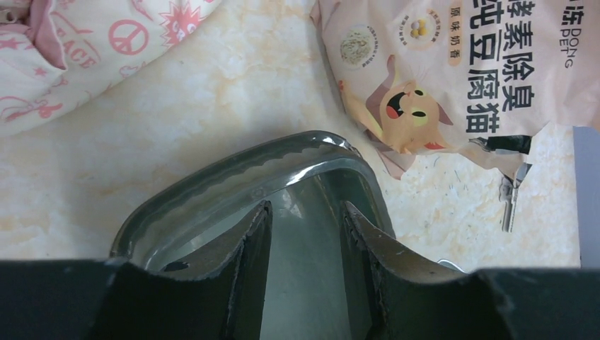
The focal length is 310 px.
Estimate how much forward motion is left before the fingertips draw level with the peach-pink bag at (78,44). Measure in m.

~0.152 metres

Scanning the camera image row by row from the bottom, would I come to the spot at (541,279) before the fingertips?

yes

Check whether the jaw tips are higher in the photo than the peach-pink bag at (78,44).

no

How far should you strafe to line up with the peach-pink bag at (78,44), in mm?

183 millimetres left

